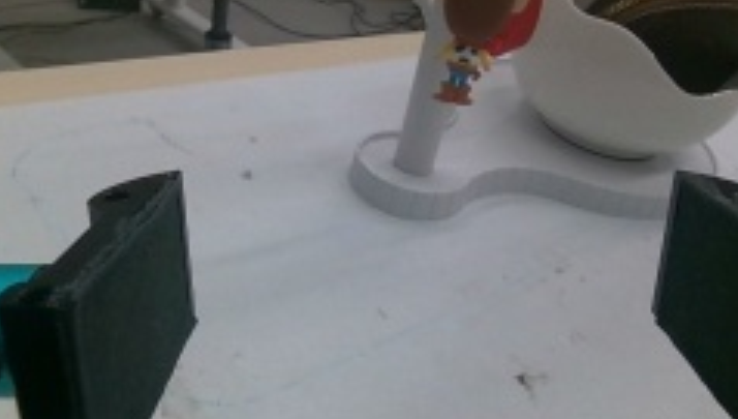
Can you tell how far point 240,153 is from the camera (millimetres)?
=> 334 millimetres
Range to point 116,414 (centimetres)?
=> 7.5 centimetres
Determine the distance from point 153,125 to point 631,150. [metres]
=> 0.255 metres
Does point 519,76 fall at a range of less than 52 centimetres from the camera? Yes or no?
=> yes
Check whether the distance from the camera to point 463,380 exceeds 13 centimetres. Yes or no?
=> yes
